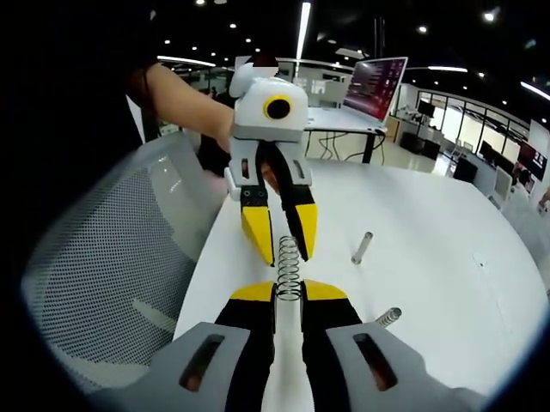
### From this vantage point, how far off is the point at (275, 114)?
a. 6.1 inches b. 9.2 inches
a

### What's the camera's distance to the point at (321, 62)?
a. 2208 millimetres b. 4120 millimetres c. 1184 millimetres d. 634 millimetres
b

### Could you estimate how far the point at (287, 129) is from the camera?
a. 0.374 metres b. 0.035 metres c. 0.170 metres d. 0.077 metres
c

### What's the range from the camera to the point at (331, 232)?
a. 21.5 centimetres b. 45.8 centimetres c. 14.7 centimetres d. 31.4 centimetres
d

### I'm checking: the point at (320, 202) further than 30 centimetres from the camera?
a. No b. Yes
b

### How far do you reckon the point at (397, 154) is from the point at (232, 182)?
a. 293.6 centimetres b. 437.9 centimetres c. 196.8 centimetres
b

